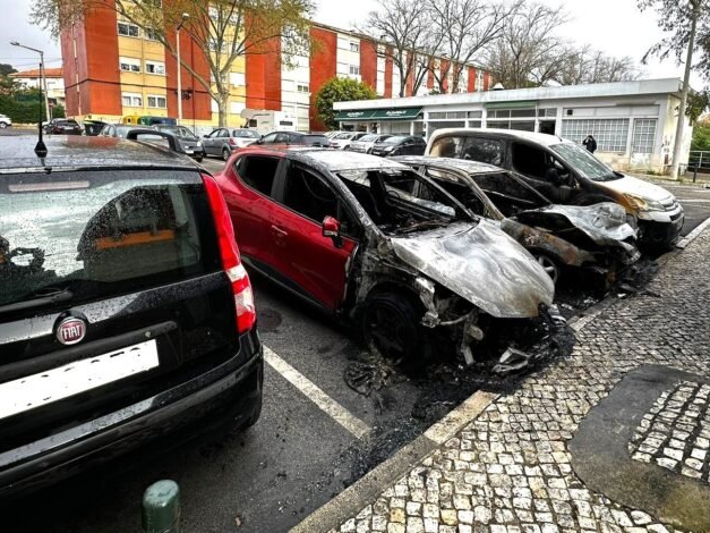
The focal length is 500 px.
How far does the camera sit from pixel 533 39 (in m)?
43.1

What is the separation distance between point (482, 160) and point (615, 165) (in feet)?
61.5

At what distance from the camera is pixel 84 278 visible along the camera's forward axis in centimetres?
201

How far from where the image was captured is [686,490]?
2.38m

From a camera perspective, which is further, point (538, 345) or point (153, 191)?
point (538, 345)

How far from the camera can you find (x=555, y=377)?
143 inches

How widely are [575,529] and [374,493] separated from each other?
3.11ft

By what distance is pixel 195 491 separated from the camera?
8.46 feet

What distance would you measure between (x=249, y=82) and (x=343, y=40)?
11.2 metres

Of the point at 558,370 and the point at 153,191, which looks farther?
the point at 558,370

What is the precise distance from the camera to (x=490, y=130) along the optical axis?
815 cm

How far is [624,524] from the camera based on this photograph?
222 cm

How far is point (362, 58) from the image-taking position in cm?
5220

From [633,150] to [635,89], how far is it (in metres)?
2.75

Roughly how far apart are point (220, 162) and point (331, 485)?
67.1 feet

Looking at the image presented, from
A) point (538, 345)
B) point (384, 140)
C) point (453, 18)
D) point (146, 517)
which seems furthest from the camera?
point (453, 18)

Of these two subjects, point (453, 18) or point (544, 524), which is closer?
point (544, 524)

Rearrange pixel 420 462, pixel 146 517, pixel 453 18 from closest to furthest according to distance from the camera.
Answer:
pixel 146 517
pixel 420 462
pixel 453 18

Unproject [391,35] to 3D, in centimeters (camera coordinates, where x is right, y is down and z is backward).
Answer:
(336, -2114, -4533)

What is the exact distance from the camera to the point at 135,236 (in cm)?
218

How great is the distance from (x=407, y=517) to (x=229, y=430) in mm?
940

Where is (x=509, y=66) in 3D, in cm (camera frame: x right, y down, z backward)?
(1413, -1831, -4475)

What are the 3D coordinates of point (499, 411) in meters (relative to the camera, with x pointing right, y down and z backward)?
(0.94, 0.94, -3.18)
